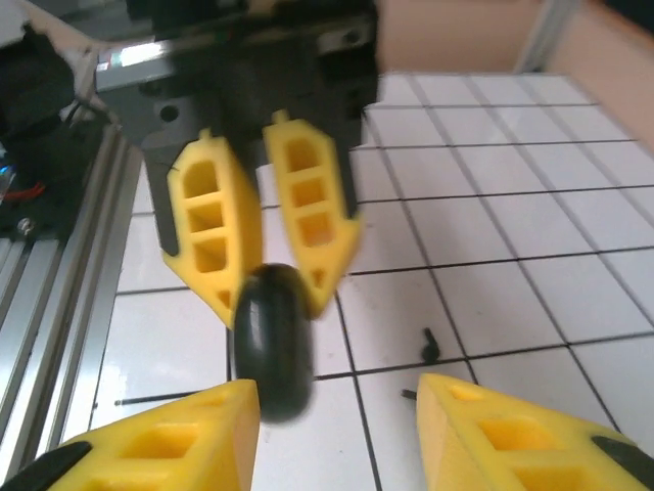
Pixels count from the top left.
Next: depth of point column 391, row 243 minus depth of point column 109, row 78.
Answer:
~0.300 meters
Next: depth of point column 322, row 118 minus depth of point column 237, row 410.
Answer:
~0.047 meters
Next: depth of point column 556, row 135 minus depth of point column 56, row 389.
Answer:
~0.289 meters
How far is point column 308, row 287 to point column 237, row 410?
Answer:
~0.055 meters
